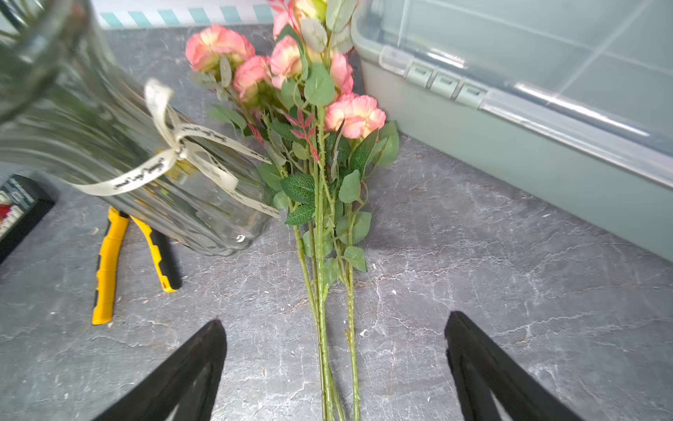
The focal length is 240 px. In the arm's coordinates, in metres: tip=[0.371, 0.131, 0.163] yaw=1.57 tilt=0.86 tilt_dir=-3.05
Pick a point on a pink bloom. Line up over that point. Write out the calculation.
Pink bloom: at (353, 110)
Where the gripper would land: (347, 321)
Offset right in the picture ≈ 0.012 m
Offset up in the picture ≈ 0.178 m
Picture right, in the arm's axes = (cos(yaw), sin(yaw)) = (cos(1.57), sin(1.57)) = (0.001, 1.000)
Picture up, in the arm's axes = (-sin(yaw), cos(yaw)) = (-1.000, 0.001)
Move = offset right · picture right + offset up · picture up = 0.012 · (0.001, 1.000) + 0.178 · (-1.000, 0.001) = (-0.178, 0.012) m
Goal = tip + move = (0.371, 0.131) + (-0.178, 0.012) = (0.193, 0.143) m
Length of the move = √((-0.178)² + 0.012²) = 0.178 m
Lined up before the move (within 0.02 m)? 0.178 ≥ 0.02, so no
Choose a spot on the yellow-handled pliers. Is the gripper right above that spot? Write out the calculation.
Yellow-handled pliers: at (106, 262)
Where the gripper would land: (347, 321)
Offset right in the picture ≈ -0.272 m
Offset up in the picture ≈ 0.052 m
Picture right, in the arm's axes = (cos(yaw), sin(yaw)) = (cos(1.57), sin(1.57)) = (0.001, 1.000)
Picture up, in the arm's axes = (-sin(yaw), cos(yaw)) = (-1.000, 0.001)
Move = offset right · picture right + offset up · picture up = -0.272 · (0.001, 1.000) + 0.052 · (-1.000, 0.001) = (-0.052, -0.272) m
Goal = tip + move = (0.371, 0.131) + (-0.052, -0.272) = (0.319, -0.141) m
Length of the move = √((-0.052)² + (-0.272)²) = 0.277 m
Lined up (within 0.02 m)? 0.277 ≥ 0.02, so no
